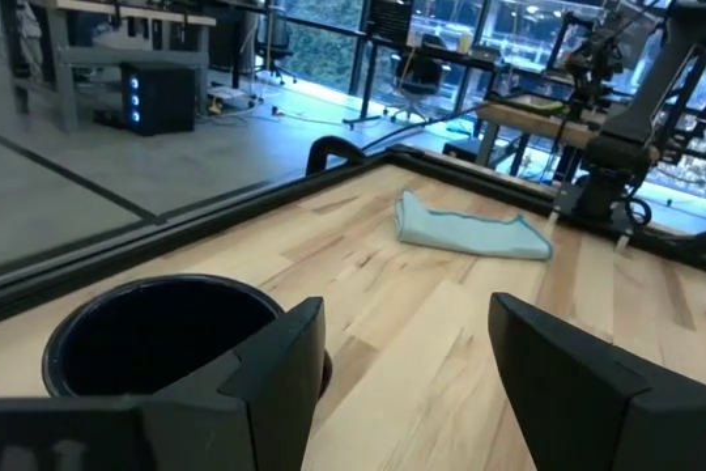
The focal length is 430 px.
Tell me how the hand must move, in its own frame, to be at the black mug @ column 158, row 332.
Left: 12.5 cm, down: 7.2 cm, forward: 10.4 cm.
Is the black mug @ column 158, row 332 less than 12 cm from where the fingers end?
No.
